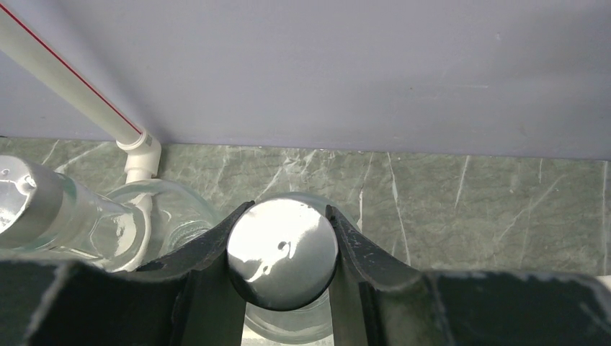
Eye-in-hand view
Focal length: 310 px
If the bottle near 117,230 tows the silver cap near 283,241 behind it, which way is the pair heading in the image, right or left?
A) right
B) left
B
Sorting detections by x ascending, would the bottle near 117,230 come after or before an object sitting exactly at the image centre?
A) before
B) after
A
